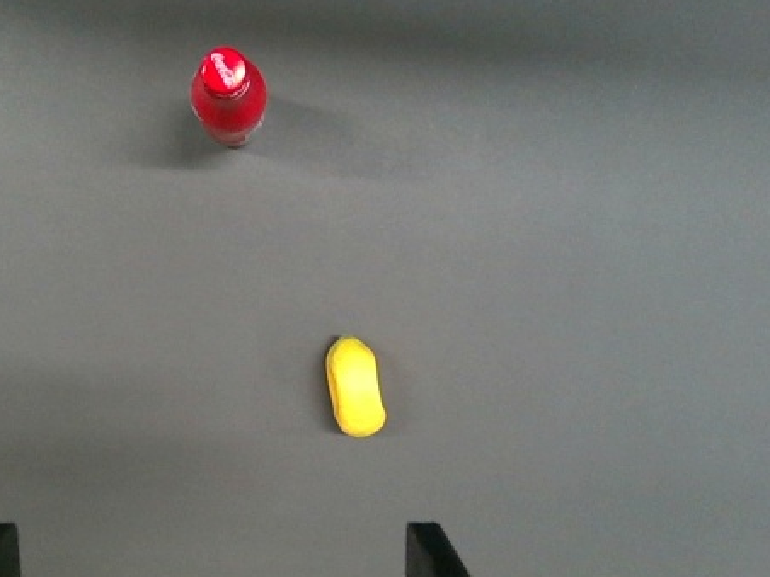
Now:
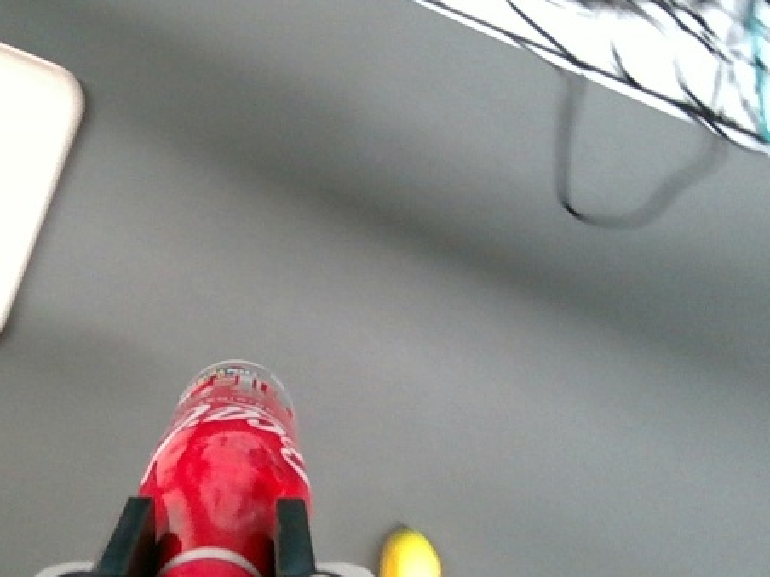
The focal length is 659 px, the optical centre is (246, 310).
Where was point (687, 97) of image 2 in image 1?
out of view
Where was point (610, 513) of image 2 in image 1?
[545, 255]
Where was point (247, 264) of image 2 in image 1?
[84, 115]
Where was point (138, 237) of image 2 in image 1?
out of view
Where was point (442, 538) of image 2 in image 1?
[378, 336]
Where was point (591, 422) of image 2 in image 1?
[495, 166]
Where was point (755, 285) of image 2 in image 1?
out of view
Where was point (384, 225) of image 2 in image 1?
[209, 27]
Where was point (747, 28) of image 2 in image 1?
out of view
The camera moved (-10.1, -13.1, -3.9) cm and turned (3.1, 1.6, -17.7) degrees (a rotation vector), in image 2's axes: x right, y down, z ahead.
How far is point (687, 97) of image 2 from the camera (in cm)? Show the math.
Same point in image 1: out of view, so can't triangulate
Estimated depth ≈ 58.4 cm
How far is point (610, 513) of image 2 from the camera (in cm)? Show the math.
Same point in image 1: (545, 255)
Lens distortion: small
With the camera's turn undone = (545, 255) rotated by (-3.1, -1.6, 17.7) degrees = (521, 380)
Disparity in y = 380 − 513 = -133 px
Pixels from centre = 380 − 310 = 70 px
Depth = (focal length × move down − pixels from centre × move ahead) / disparity = (659 × (-13.1) − 70 × (-3.9)) / (-133) = (-8632.9 − (-273)) / (-133) = -8359.9 / (-133) = 62.9 cm
